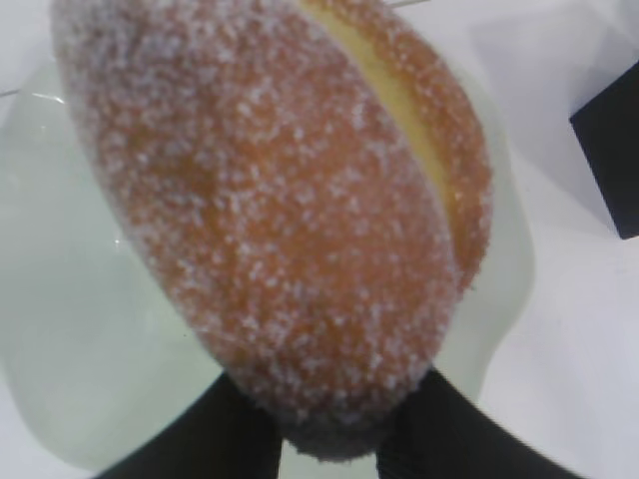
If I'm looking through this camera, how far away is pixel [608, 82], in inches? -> 10.4 in
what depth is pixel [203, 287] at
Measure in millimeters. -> 73 mm
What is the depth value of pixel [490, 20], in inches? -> 10.7 in
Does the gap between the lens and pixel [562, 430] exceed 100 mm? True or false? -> True
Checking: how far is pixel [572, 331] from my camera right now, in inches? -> 9.3 in
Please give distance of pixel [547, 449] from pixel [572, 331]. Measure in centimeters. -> 5.5 cm
